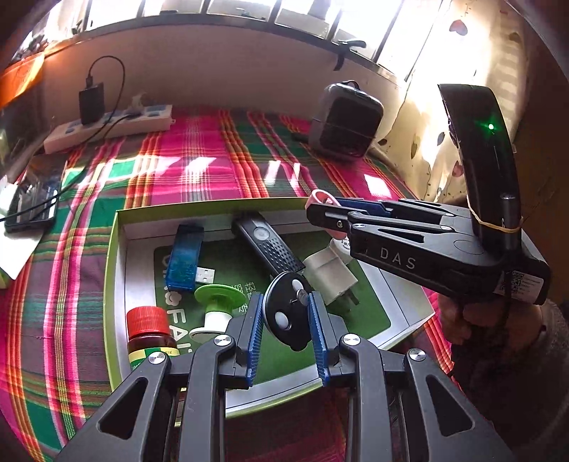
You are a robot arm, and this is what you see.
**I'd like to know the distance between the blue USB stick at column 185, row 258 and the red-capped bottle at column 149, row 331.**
6.3 cm

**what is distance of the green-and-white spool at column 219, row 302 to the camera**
12.5 cm

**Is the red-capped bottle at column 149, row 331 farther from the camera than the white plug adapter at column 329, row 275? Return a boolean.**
false

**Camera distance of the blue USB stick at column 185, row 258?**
14.6 cm

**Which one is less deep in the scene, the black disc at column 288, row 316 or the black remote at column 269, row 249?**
the black disc

